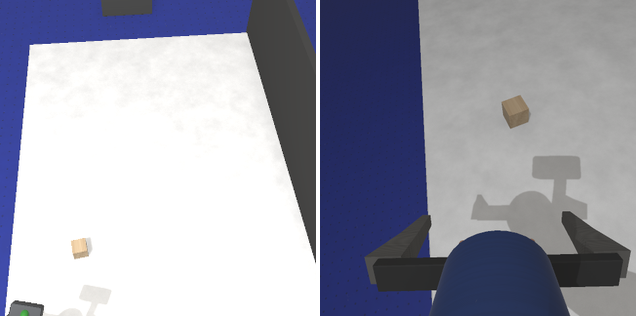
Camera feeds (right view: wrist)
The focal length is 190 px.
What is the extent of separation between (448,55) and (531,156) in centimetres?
34.0

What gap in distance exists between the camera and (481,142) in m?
0.34

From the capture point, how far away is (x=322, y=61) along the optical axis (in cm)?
192.9

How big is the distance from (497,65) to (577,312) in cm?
44.4

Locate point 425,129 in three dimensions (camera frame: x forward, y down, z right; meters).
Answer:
(0.380, -0.053, -0.100)

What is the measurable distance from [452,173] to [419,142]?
974 mm

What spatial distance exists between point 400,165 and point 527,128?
3.302 feet

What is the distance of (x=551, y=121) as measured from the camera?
1.087 feet

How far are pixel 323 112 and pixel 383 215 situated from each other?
104.9 centimetres

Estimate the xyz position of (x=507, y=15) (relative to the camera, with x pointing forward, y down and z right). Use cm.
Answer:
(51.9, -38.5, 8.1)

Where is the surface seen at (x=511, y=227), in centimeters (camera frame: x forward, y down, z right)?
(26.4, 9.6, 4.7)

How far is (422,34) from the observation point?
0.55 meters

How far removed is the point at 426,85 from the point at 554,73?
275 mm

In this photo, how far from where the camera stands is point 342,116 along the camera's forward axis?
58.88 inches

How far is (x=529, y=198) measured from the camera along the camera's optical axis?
10.92 inches

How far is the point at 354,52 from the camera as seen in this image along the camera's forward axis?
1.90 metres

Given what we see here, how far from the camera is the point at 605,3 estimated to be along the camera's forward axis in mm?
465

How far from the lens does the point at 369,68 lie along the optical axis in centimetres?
172.8
